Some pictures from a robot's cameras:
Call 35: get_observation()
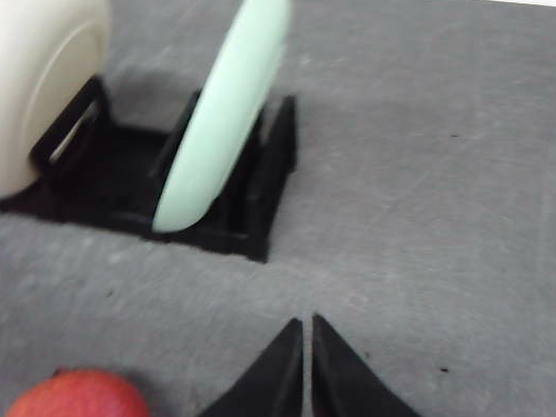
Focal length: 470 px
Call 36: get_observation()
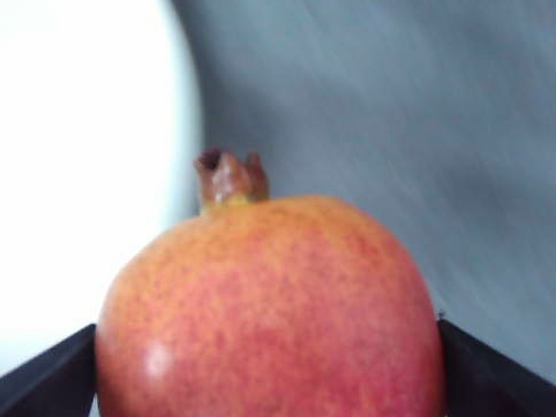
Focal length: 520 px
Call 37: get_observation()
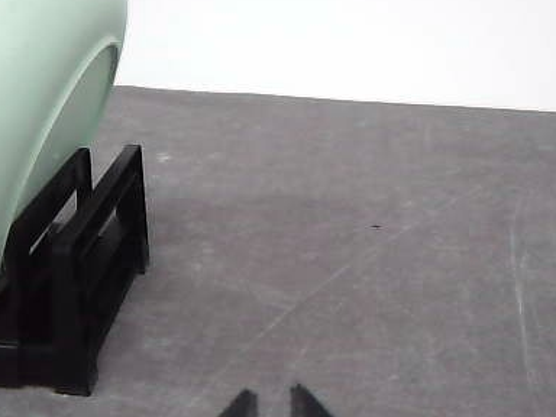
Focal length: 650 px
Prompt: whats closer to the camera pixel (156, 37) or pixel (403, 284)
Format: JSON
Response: {"result": "pixel (403, 284)"}

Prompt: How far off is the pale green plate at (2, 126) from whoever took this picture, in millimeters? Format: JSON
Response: {"result_mm": 230}

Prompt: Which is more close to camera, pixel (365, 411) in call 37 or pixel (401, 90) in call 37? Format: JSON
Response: {"result": "pixel (365, 411) in call 37"}

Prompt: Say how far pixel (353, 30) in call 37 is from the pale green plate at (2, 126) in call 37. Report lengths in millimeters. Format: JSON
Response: {"result_mm": 524}

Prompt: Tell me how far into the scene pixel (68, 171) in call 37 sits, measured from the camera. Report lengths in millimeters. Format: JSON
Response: {"result_mm": 304}

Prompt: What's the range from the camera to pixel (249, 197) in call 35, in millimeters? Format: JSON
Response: {"result_mm": 326}

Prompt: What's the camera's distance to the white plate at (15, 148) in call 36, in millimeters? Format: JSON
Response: {"result_mm": 209}

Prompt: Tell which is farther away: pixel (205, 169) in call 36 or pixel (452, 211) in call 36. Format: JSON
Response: {"result": "pixel (452, 211) in call 36"}

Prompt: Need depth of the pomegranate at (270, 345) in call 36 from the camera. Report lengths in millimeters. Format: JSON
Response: {"result_mm": 91}

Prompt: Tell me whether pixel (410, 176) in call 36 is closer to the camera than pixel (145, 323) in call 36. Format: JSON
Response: {"result": false}

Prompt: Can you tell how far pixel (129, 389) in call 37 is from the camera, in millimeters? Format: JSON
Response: {"result_mm": 302}

